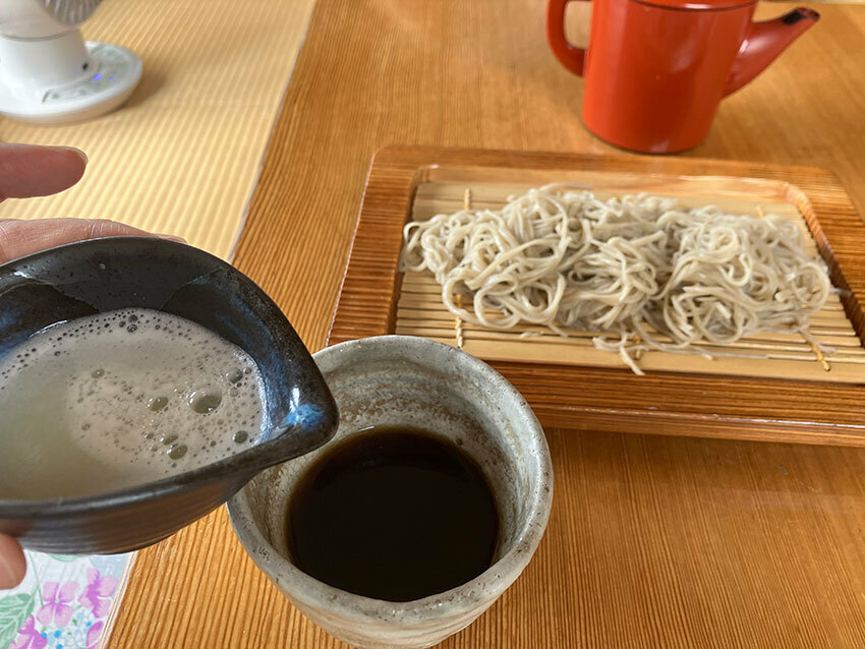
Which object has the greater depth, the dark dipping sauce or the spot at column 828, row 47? spot at column 828, row 47
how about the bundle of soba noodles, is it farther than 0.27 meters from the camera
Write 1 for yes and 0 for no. 1
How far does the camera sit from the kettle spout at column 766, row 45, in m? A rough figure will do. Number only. 0.44
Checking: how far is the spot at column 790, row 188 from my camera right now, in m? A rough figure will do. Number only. 0.42
